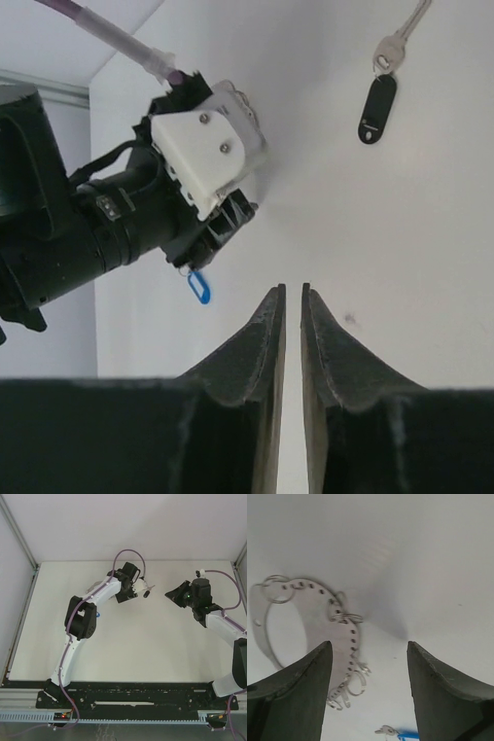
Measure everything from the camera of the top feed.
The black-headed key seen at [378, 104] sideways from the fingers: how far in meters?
Right by 0.060 metres.
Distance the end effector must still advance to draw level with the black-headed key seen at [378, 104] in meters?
Roughly 0.193 metres.
